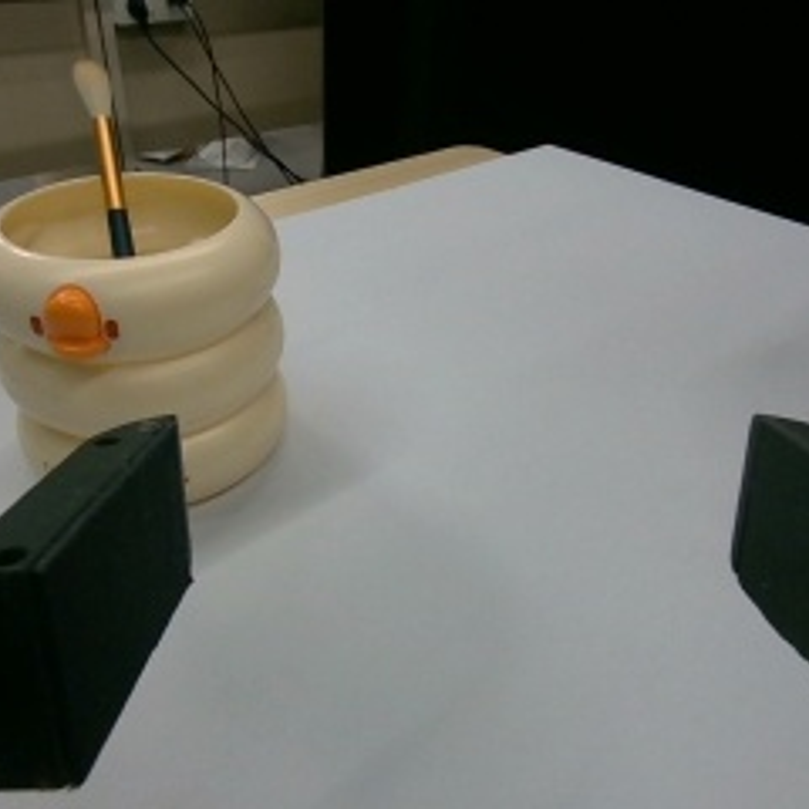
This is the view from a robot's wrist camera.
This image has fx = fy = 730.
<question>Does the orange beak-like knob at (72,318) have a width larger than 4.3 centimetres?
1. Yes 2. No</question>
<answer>2. No</answer>
